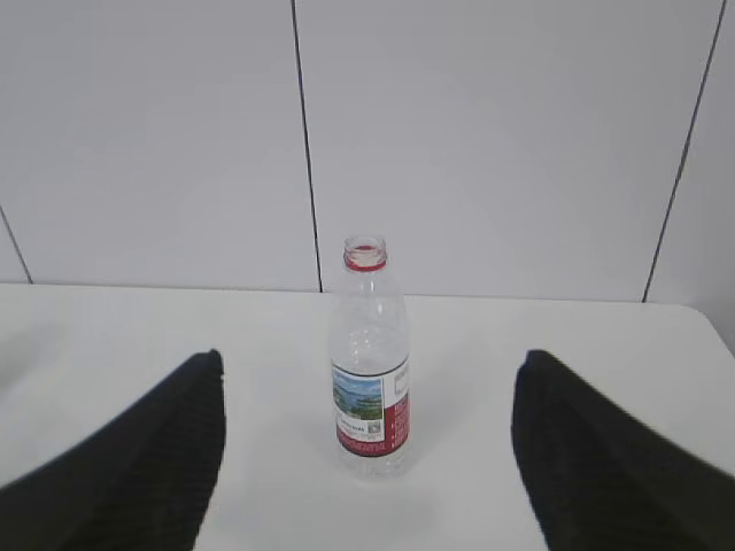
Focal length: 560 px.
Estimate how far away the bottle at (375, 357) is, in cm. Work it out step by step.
Actual size ~ 5.8 cm
Opposite edges: (331, 357), (408, 357)
Size in pixels = 408 - 331 = 77 px
Depth = focal length * actual size / size in pixels = 560 * 5.8 / 77 = 42.2 cm
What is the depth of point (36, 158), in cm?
66.4
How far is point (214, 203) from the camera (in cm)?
67.0
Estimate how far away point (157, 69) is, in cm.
58.6
